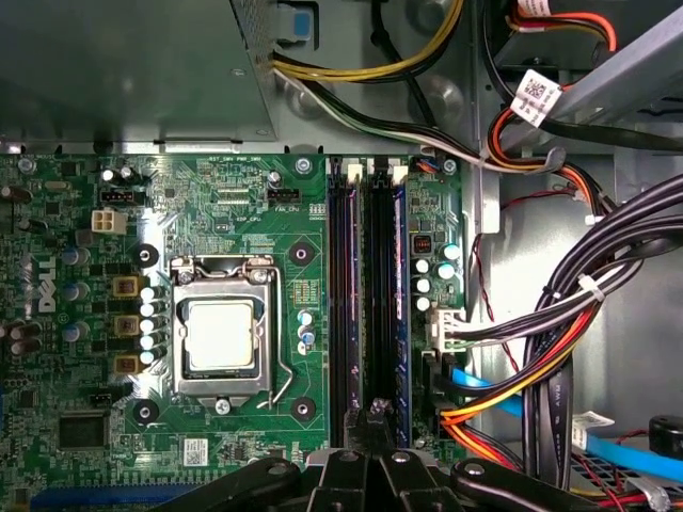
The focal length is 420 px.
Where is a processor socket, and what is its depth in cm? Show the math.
Location: (219, 336)
Edge pixels: (224, 256), (227, 397)
Size in pixels = √((227 - 224)² + (397 - 256)²) = 141 px
True size ≈ 6.7 cm
Depth = focal length × true size / size in pixels = 420 × 6.7 / 141 = 20.0 cm
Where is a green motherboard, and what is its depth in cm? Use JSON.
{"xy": [288, 213], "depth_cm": 20.8}
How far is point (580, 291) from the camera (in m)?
0.16
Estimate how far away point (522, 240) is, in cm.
23.0
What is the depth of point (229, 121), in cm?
18.8
